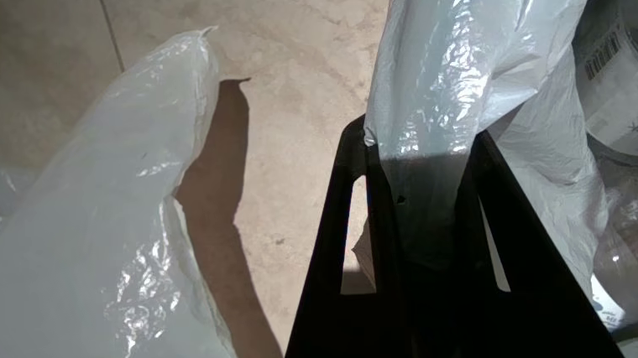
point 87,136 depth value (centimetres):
36
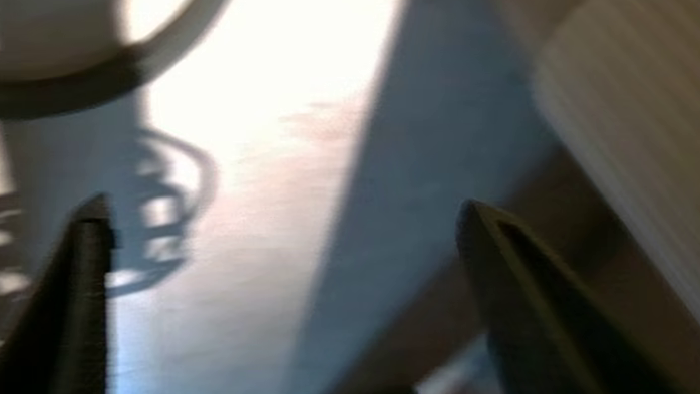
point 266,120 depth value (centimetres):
49
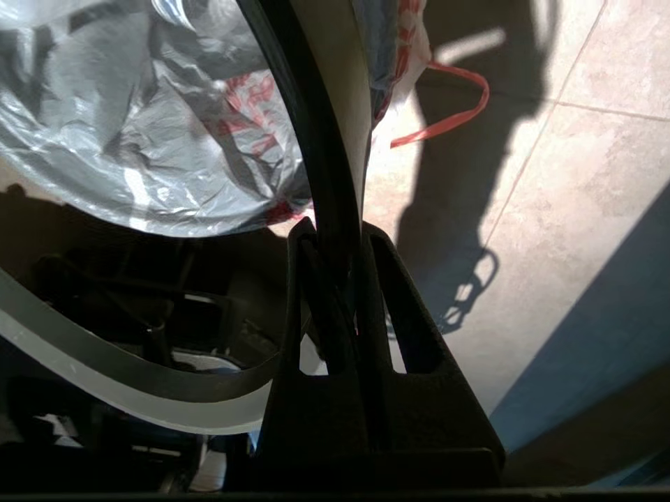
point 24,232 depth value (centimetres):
67
